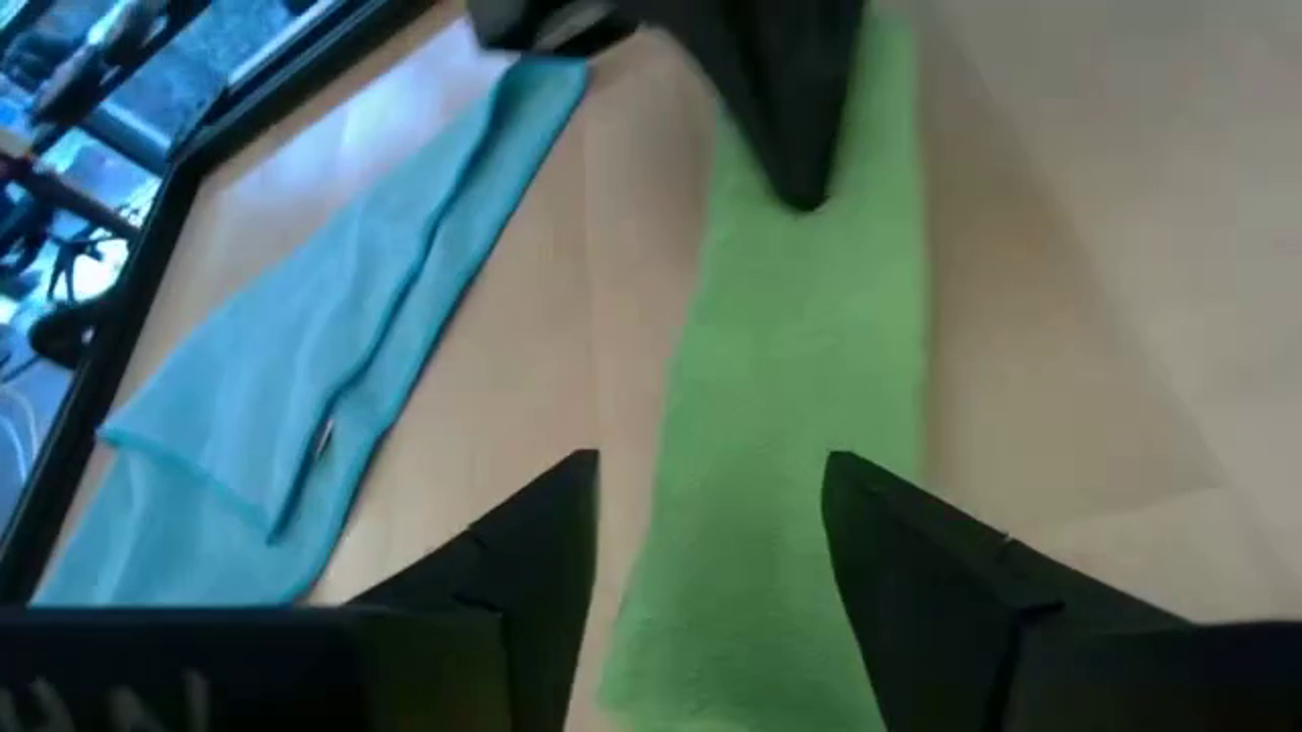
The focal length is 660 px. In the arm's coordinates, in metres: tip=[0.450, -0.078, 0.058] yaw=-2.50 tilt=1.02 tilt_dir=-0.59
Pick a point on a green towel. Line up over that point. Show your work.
Green towel: at (798, 379)
Spot straight below the gripper: (829, 579)
Error right in the image ~ 0.000 m
Error up in the image ~ 0.054 m
Image right, in the arm's axes = (cos(yaw), sin(yaw)) = (cos(-2.50), sin(-2.50)) = (-0.801, -0.598)
Image up, in the arm's axes = (-sin(yaw), cos(yaw)) = (0.598, -0.801)
Move = error right * image right + error up * image up = 0.000 * (-0.801, -0.598) + 0.054 * (0.598, -0.801) = (0.032, -0.043) m
Goal = tip + move = (0.450, -0.078) + (0.032, -0.043) = (0.482, -0.121) m
Distance to move = sqrt(0.032**2 + (-0.043)**2) = 0.054 m
Lined up before the move (within 0.02 m)? 0.054 >= 0.02, so no
